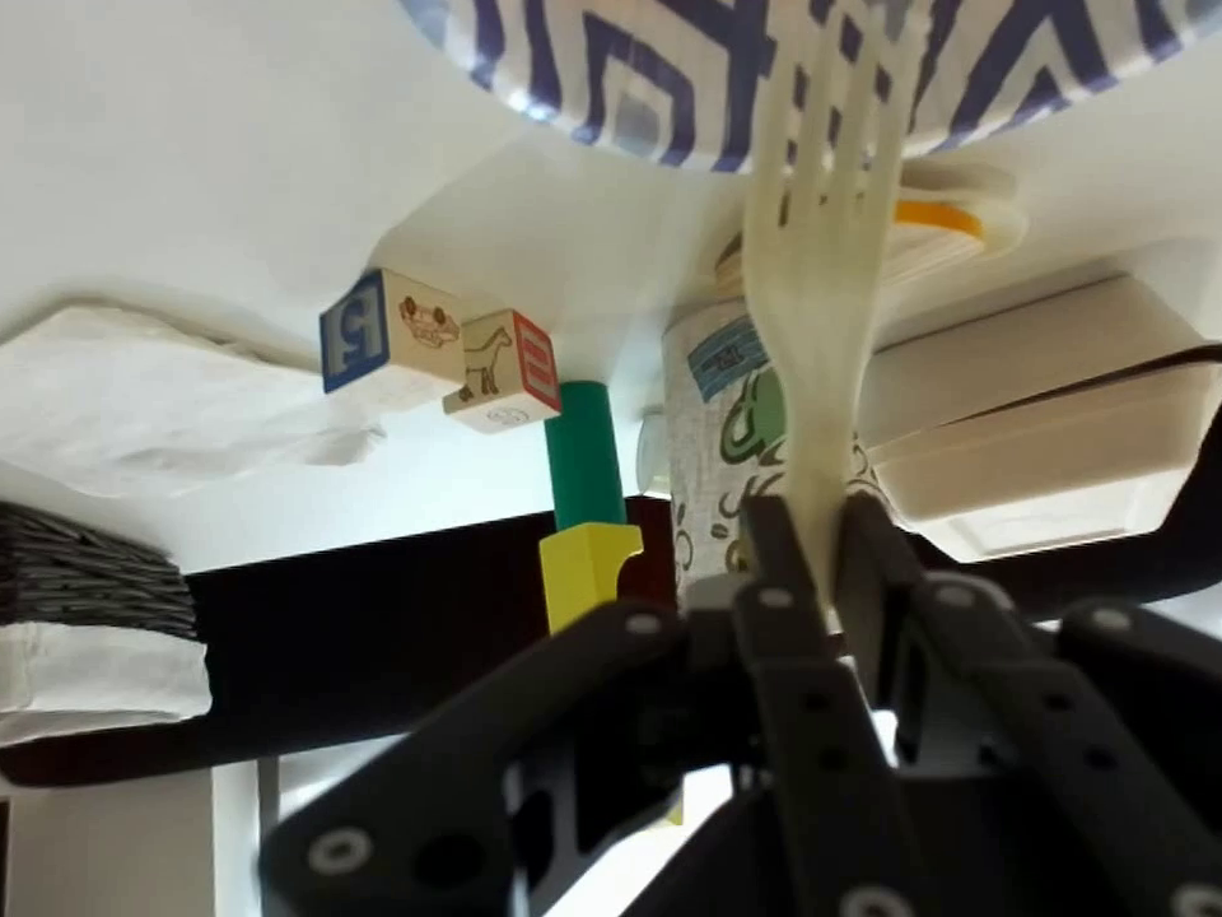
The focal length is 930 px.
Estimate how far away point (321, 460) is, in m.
0.41
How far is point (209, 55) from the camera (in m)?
0.18
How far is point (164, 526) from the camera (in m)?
0.48
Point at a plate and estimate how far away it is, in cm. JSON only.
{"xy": [638, 71], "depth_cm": 17.1}
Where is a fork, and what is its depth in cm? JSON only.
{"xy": [814, 252], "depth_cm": 16.8}
